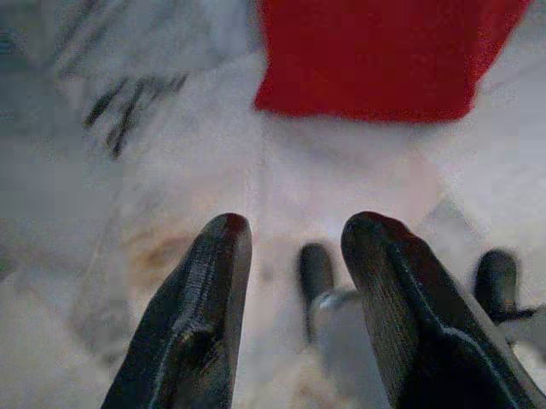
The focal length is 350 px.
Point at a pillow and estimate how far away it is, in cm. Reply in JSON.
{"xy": [383, 55], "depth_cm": 47.5}
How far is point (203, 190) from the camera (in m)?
0.647
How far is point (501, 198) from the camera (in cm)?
62.9
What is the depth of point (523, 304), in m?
0.620
